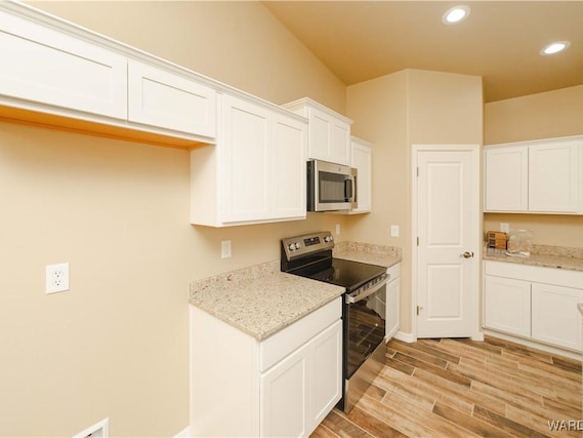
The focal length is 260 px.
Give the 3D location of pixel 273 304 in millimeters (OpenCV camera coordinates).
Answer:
(-119, 520, 1603)

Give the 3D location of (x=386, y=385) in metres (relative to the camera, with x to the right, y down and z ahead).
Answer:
(0.81, 1.42, 2.30)

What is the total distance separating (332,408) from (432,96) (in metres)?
3.26

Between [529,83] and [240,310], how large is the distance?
4.19m

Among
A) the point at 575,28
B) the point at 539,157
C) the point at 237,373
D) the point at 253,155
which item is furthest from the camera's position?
the point at 539,157

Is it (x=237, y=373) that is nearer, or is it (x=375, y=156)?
(x=237, y=373)

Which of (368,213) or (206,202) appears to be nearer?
(206,202)

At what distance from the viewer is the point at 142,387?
1467 millimetres

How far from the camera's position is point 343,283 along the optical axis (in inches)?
80.0

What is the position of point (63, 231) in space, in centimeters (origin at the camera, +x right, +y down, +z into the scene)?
(-106, 6, 116)

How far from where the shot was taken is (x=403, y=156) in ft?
10.1

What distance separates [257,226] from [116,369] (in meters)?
1.28

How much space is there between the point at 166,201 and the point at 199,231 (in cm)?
30

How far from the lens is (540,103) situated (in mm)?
3571

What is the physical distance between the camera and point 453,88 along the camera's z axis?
3097mm

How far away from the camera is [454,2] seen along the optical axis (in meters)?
2.06

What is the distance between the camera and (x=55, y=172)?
1.14 meters

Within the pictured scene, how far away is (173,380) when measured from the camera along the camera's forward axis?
1.62 m

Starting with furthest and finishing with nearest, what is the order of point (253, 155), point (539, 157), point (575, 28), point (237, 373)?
point (539, 157) → point (575, 28) → point (253, 155) → point (237, 373)

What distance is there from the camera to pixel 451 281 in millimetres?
3129

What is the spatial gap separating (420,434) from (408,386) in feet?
1.60

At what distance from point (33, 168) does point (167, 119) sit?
1.98ft

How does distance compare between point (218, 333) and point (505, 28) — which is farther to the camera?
point (505, 28)
